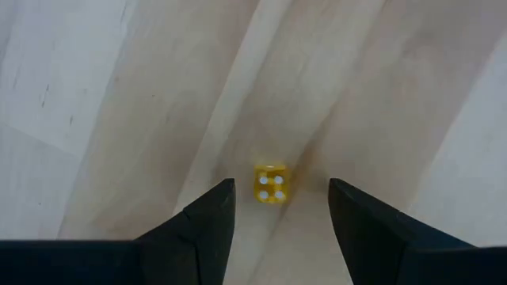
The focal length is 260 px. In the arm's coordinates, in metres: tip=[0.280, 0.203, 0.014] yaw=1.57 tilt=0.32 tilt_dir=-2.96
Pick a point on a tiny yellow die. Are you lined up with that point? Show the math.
Tiny yellow die: at (270, 184)
Where the gripper would land: (279, 190)
Error right in the picture ≈ -0.003 m
Error up in the picture ≈ 0.002 m
Picture right, in the arm's axes = (cos(yaw), sin(yaw)) = (cos(1.57), sin(1.57)) = (0.001, 1.000)
Picture up, in the arm's axes = (-sin(yaw), cos(yaw)) = (-1.000, 0.001)
Move = error right × picture right + error up × picture up = -0.003 × (0.001, 1.000) + 0.002 × (-1.000, 0.001) = (-0.002, -0.003) m
Goal = tip + move = (0.280, 0.203) + (-0.002, -0.003) = (0.278, 0.200) m
Distance to move = √((-0.002)² + (-0.003)²) = 0.004 m
Lined up (within 0.02 m)? 0.004 < 0.02, so yes
